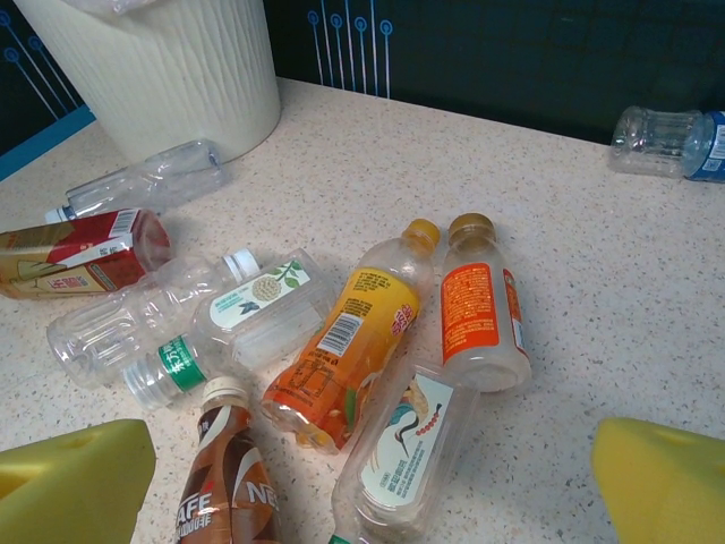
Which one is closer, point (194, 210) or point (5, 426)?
point (5, 426)

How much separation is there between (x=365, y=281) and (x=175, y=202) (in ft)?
0.921

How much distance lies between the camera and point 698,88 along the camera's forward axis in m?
0.435

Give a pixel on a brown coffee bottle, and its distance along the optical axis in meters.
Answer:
[227,487], 0.251 meters

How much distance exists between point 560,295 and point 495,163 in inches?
7.35

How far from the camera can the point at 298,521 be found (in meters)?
0.284

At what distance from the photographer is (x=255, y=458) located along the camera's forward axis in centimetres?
27.8

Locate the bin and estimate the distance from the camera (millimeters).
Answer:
(170, 68), 434 millimeters

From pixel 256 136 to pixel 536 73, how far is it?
1.106 feet

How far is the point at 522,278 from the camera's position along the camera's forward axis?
0.392m

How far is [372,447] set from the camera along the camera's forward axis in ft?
0.832

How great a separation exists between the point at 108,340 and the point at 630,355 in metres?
0.394

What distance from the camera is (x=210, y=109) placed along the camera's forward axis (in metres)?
0.483

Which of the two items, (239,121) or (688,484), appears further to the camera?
(239,121)

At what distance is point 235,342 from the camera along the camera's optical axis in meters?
0.318

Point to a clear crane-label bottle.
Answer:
(414, 448)

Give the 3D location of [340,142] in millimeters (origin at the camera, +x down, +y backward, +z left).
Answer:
(-166, -548, 29)

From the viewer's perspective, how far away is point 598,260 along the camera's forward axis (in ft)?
1.303

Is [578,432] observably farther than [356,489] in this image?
Yes

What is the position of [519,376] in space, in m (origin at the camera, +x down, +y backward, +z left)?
(0.066, -0.290, -0.102)
